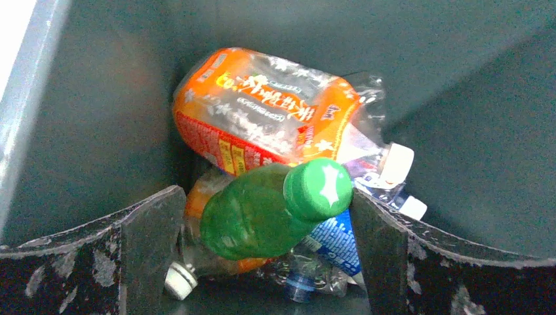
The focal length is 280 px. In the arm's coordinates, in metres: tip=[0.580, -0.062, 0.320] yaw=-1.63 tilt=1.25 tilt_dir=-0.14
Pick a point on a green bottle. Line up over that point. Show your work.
Green bottle: at (267, 210)
Going straight down, the gripper lands at: (260, 198)
Error right in the image ~ 0.003 m
Error up in the image ~ -0.007 m
Image right, in the arm's axes = (cos(yaw), sin(yaw)) = (cos(-1.63), sin(-1.63)) = (-0.059, -0.998)
Image up, in the arm's axes = (-sin(yaw), cos(yaw)) = (0.998, -0.059)
Move = error right * image right + error up * image up = 0.003 * (-0.059, -0.998) + (-0.007) * (0.998, -0.059) = (-0.007, -0.003) m
New position = tip + move = (0.580, -0.062) + (-0.007, -0.003) = (0.573, -0.065) m
Length of the move = sqrt((-0.007)**2 + (-0.003)**2) = 0.008 m
Already lined up (within 0.02 m)? 0.008 < 0.02, so yes
